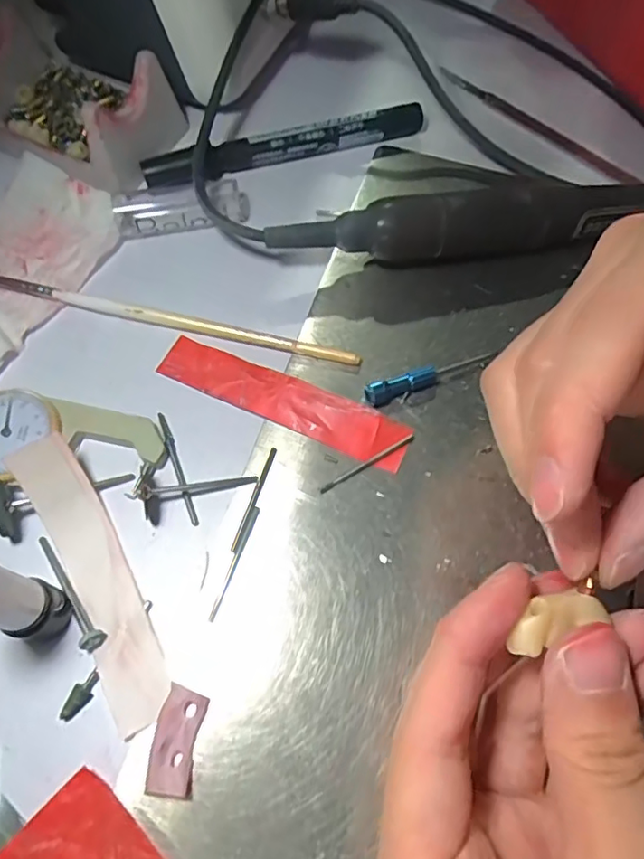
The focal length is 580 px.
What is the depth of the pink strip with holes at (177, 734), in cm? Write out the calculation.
Edge pixels: (186, 688), (164, 798)
True span parallel to the image plane ≈ 3.6 cm
Apparent span = √((186 - 164)² + (798 - 688)²) = 112 px
Distance from the camera = focal length × true span / apparent span = 580 × 3.6 / 112 = 18.6 cm
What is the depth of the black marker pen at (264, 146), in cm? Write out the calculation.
Edge pixels: (143, 174), (423, 119)
True span parallel to the image plane ≈ 14.5 cm
Apparent span = √((423 - 143)² + (174 - 119)²) = 285 px
Distance from the camera = focal length × true span / apparent span = 580 × 14.5 / 285 = 29.5 cm
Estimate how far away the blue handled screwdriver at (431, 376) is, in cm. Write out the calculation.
Edge pixels: (363, 398), (498, 353)
True span parallel to the image plane ≈ 5.9 cm
Apparent span = √((498 - 363)² + (398 - 353)²) = 142 px
Distance from the camera = focal length × true span / apparent span = 580 × 5.9 / 142 = 24.1 cm
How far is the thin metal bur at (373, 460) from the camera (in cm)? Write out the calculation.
Edge pixels: (320, 492), (414, 436)
True span parallel to the image plane ≈ 4.3 cm
Apparent span = √((414 - 320)² + (492 - 436)²) = 109 px
Distance from the camera = focal length × true span / apparent span = 580 × 4.3 / 109 = 22.9 cm
